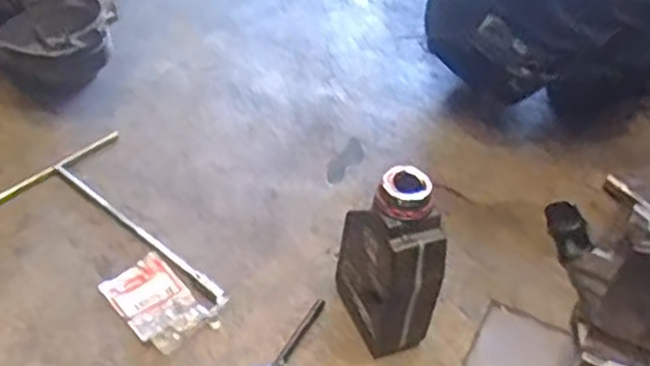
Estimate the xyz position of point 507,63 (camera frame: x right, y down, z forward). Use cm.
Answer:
(27.7, -18.2, 115.1)

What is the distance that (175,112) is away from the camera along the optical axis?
1185mm

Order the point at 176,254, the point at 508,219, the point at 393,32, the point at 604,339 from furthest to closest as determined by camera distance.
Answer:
the point at 393,32, the point at 508,219, the point at 176,254, the point at 604,339

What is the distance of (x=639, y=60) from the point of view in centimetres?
114.9

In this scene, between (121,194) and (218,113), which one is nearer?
(121,194)

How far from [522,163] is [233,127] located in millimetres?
452

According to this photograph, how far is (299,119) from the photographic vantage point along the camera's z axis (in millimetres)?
1209

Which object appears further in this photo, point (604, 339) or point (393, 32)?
point (393, 32)

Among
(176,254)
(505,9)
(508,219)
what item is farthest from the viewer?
(505,9)

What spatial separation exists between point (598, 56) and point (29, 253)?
85.6 cm

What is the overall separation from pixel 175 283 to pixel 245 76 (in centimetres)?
48.9

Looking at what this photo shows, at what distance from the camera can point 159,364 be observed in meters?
0.824

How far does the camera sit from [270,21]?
4.792 feet

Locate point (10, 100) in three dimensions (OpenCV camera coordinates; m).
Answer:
(-0.483, -0.127, 1.160)

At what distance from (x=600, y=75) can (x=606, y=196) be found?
0.197m

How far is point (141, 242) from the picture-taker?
95.0 cm

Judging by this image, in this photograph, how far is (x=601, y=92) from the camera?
47.79 inches

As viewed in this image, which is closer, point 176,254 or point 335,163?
point 176,254

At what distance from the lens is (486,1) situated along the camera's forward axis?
1178 millimetres

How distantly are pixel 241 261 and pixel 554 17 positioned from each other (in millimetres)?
598

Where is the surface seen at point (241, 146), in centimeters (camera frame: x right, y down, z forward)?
(-12.6, -5.5, 113.7)

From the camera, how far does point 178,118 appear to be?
1.176 meters

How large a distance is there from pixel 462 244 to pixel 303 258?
0.699ft
